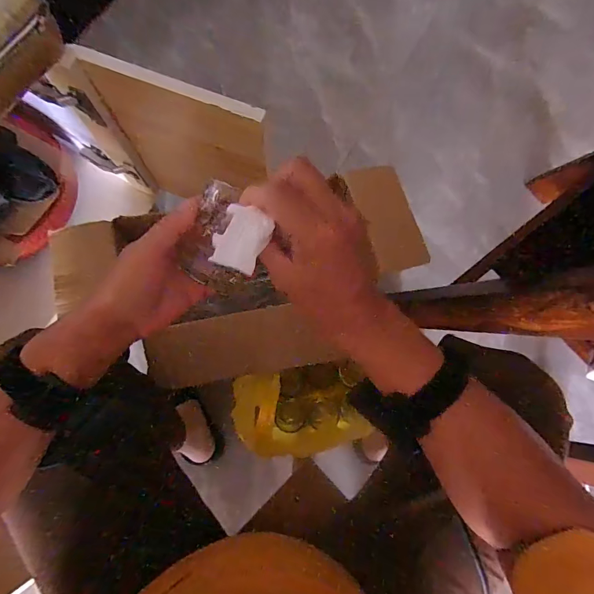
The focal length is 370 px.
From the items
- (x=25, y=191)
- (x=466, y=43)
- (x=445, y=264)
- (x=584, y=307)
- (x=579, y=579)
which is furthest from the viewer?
(x=466, y=43)

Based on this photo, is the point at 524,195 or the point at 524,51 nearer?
the point at 524,195

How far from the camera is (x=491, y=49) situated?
1058 millimetres

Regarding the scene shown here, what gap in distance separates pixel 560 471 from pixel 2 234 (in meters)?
0.776

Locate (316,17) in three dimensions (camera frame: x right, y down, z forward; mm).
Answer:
(55, -795, 1065)

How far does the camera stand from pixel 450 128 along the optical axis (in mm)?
992

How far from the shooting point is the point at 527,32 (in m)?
1.057

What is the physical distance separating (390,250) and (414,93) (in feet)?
2.159

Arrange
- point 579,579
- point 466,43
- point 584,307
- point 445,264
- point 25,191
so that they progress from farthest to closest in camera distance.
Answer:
point 466,43, point 445,264, point 25,191, point 584,307, point 579,579

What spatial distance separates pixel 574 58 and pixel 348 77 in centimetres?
60.8

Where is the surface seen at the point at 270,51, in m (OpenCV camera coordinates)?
(-0.071, -0.665, 1.017)

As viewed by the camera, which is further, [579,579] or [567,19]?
[567,19]

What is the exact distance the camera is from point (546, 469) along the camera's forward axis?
10.72 inches

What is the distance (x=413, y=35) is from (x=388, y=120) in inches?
12.81

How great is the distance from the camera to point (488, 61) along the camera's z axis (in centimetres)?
103.9

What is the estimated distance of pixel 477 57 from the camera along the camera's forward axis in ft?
3.452

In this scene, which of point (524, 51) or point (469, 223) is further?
point (524, 51)

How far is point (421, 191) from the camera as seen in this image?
93.9cm

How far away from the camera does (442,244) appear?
2.910 ft

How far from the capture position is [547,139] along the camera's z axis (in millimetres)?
965

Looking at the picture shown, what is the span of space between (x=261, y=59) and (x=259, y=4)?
184mm

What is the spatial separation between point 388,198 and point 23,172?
576mm

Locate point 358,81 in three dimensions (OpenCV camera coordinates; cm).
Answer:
(16.8, -58.5, 101.9)
